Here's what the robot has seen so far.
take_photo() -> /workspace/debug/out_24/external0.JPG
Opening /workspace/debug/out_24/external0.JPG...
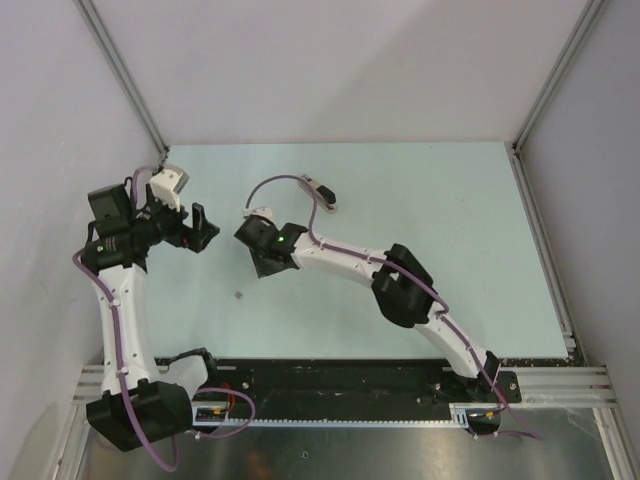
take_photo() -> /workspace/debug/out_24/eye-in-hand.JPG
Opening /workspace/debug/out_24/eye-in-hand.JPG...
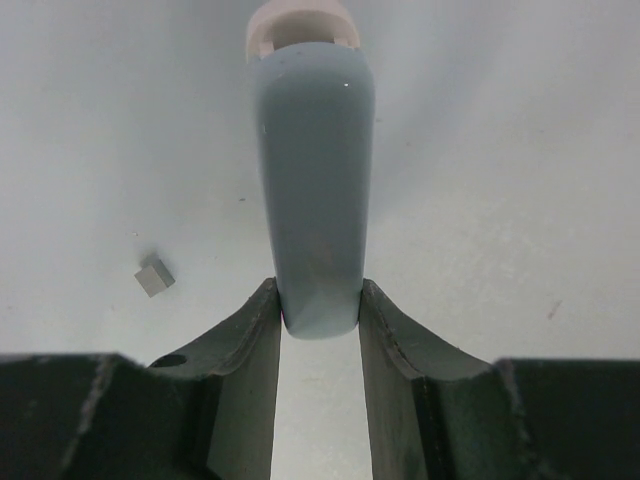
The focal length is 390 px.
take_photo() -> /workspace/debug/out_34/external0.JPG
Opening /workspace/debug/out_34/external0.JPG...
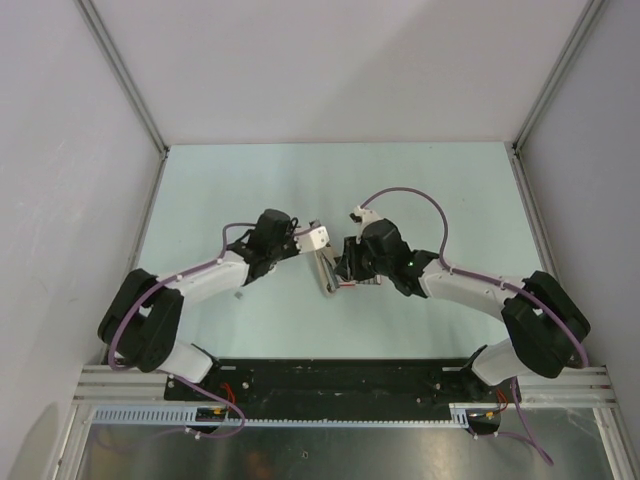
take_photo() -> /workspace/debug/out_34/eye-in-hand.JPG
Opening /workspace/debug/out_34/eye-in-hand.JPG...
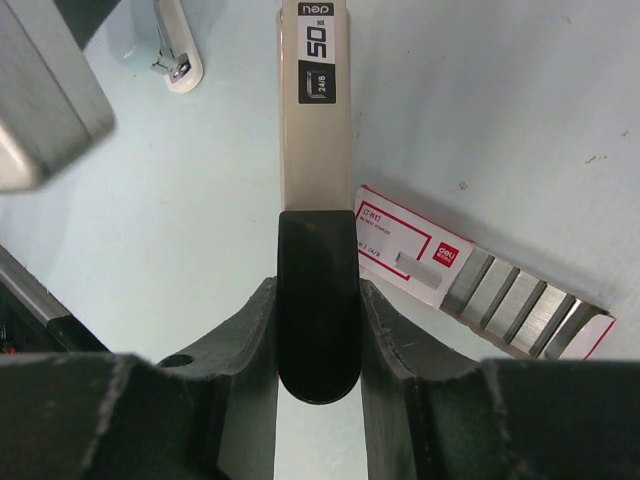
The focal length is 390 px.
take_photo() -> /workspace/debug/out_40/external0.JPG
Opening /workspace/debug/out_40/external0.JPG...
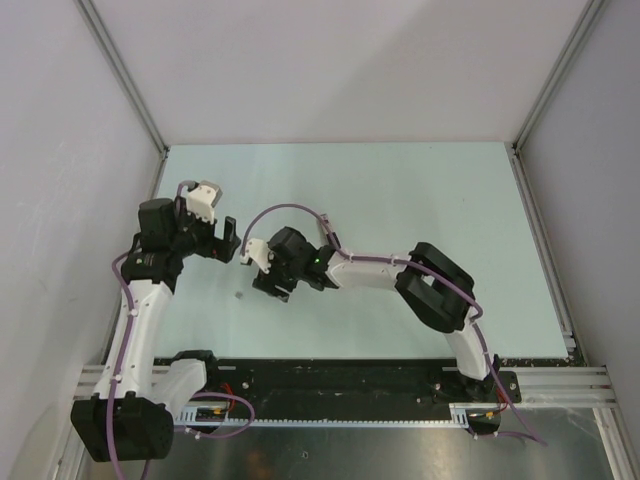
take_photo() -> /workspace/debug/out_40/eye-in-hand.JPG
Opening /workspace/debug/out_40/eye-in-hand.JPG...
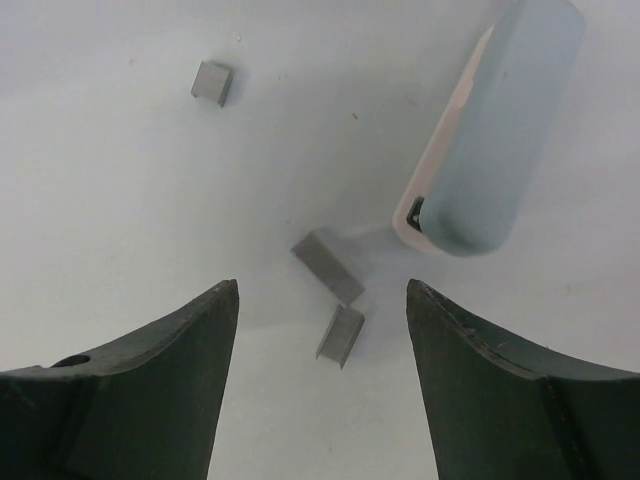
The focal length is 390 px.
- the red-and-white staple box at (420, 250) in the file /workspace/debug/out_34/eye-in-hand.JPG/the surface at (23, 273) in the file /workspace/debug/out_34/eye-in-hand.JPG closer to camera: The red-and-white staple box at (420, 250) in the file /workspace/debug/out_34/eye-in-hand.JPG.
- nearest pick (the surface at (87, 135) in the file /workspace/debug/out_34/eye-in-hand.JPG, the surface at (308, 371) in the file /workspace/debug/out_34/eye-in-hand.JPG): The surface at (87, 135) in the file /workspace/debug/out_34/eye-in-hand.JPG.
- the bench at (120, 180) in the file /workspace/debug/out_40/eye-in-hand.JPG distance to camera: 171 millimetres.
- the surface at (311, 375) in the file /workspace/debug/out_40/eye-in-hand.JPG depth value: 181 millimetres.
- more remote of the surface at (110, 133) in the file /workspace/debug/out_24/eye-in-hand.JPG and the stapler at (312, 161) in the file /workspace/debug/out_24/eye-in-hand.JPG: The surface at (110, 133) in the file /workspace/debug/out_24/eye-in-hand.JPG.
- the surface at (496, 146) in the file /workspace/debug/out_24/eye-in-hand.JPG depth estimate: 160 millimetres.
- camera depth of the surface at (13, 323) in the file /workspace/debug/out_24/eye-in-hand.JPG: 229 millimetres.
